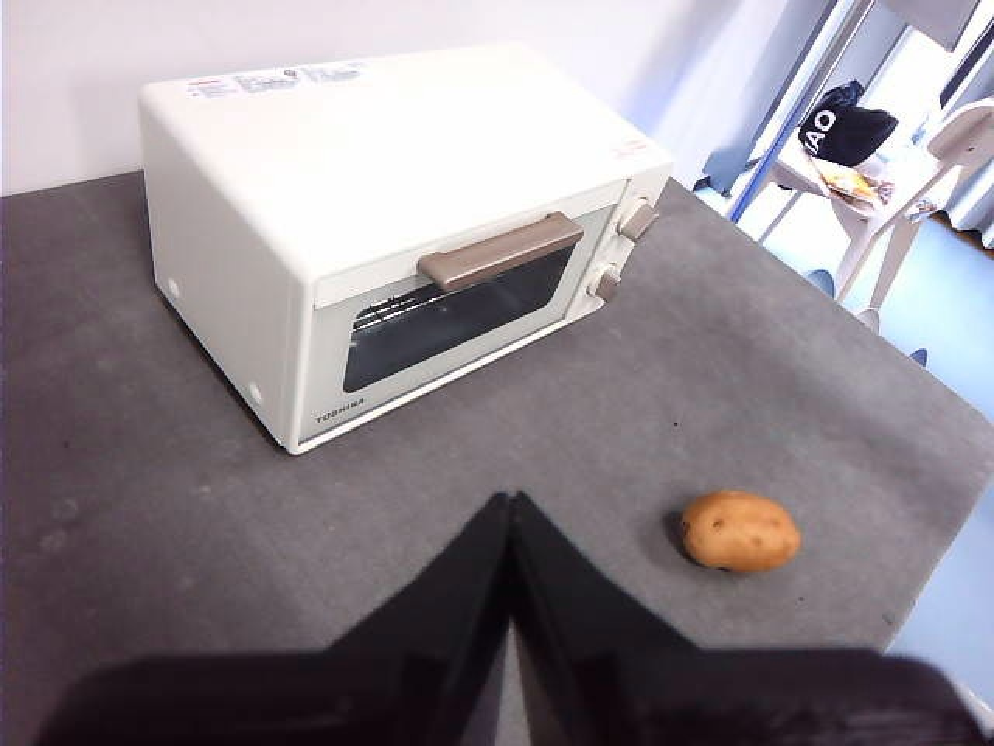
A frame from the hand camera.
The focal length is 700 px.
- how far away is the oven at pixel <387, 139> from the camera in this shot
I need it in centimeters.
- 49.3 centimeters.
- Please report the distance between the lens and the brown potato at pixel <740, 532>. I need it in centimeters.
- 54.8 centimeters.
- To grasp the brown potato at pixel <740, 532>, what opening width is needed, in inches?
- 2.5 inches.
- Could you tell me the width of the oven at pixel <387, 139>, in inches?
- 10.6 inches.
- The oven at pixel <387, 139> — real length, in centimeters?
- 41.0 centimeters.
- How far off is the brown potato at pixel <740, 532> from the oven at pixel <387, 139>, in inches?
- 15.5 inches.
